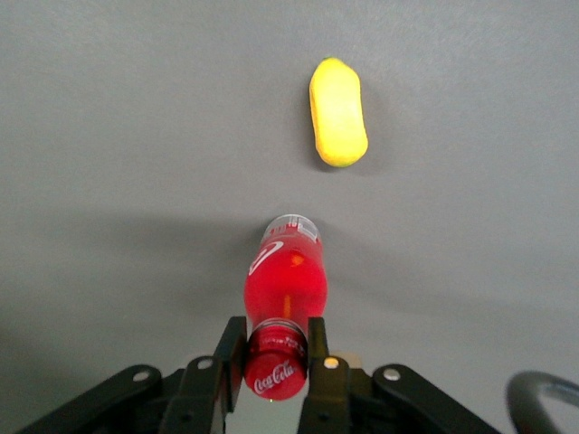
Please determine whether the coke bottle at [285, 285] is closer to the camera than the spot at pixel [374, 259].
Yes
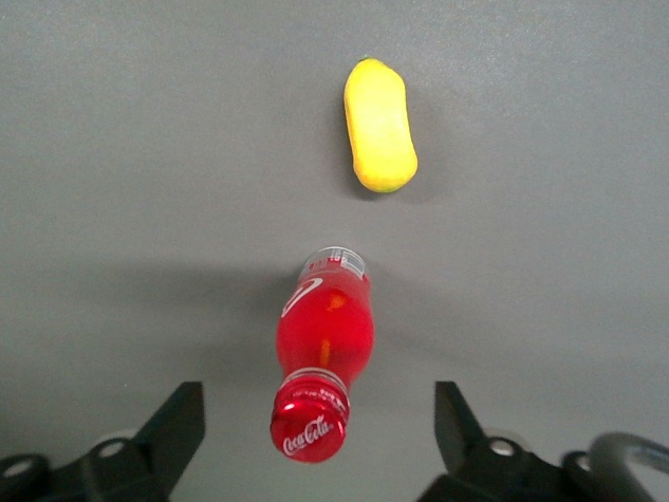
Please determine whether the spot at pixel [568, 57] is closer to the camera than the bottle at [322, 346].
No
